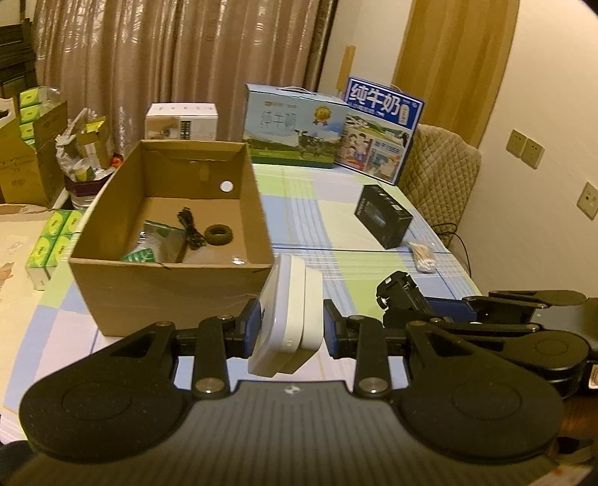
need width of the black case 0.088 meters
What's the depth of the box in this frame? 0.243 meters
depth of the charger 0.125 meters
